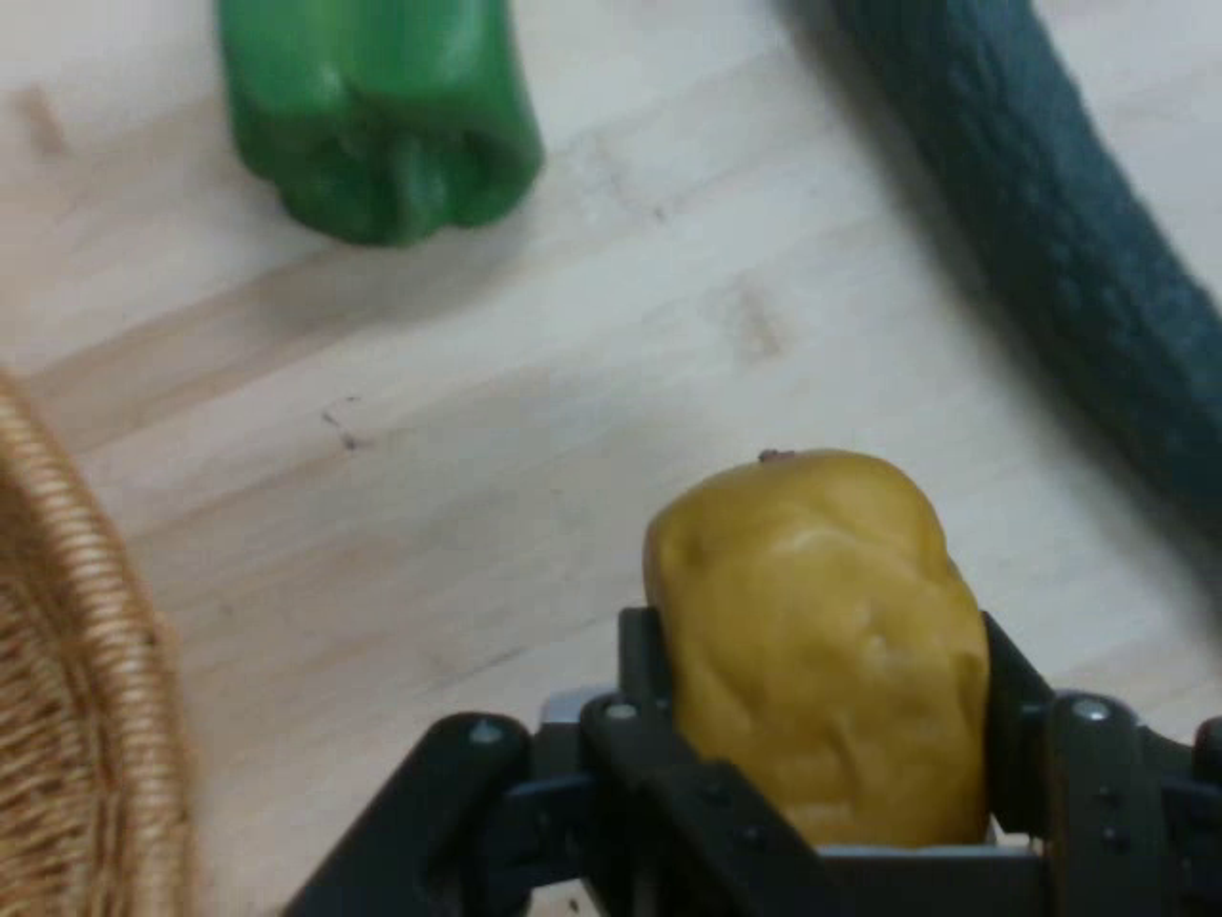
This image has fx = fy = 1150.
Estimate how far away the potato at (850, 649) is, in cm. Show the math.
Actual span ≈ 4.3 cm
Edges: (671, 659), (988, 642)
Span in the image = √((988 − 671)² + (659 − 642)²) = 317 px
Distance = focal length × actual span / span in the image = 1150 × 4.3 / 317 = 15.6 cm
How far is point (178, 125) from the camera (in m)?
0.288
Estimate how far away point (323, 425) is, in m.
0.279
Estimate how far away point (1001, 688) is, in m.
0.154
